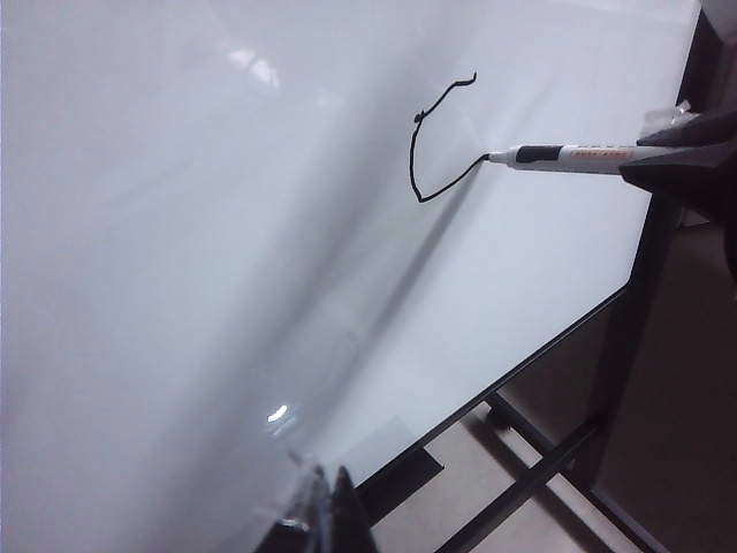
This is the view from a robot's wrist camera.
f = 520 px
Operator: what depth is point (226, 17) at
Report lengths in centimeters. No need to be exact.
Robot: 21
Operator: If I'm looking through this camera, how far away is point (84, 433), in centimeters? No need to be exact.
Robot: 27
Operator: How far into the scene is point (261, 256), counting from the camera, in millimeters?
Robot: 279
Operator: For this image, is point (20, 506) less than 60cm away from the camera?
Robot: yes
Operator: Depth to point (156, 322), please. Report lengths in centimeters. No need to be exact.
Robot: 26
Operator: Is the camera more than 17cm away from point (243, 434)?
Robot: yes
